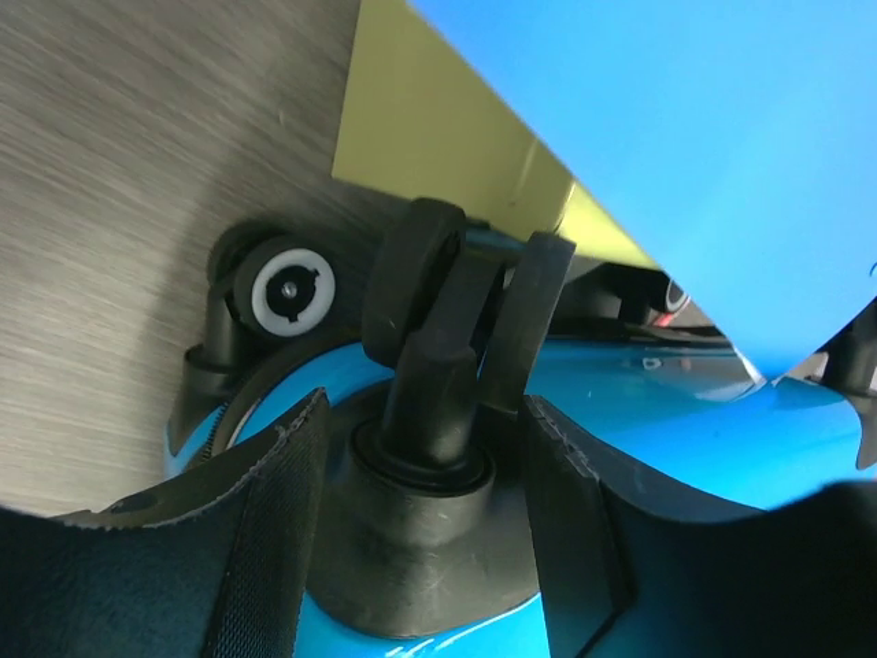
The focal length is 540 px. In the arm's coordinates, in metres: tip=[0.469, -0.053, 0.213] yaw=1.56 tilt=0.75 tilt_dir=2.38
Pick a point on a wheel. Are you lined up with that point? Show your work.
Wheel: pixel (284, 281)
Where the gripper would land if lowered vertically: (427, 397)
Error right in the picture ≈ 0.006 m (as if seen from straight overhead; perspective puts the point's pixel left of the landing spot)
Error up in the picture ≈ 0.000 m
Picture right, in the arm's axes = (cos(yaw), sin(yaw)) = (cos(1.56), sin(1.56)) = (0.011, 1.000)
Picture up, in the arm's axes = (-sin(yaw), cos(yaw)) = (-1.000, 0.011)
Move = error right · picture right + error up · picture up = 0.006 · (0.011, 1.000) + 0.000 · (-1.000, 0.011) = (0.000, 0.006) m
New position = tip + move = (0.469, -0.053) + (0.000, 0.006) = (0.469, -0.047) m
Distance to move = √(0.000² + 0.006²) = 0.006 m
Lined up (within 0.02 m)? 0.006 < 0.02, so yes
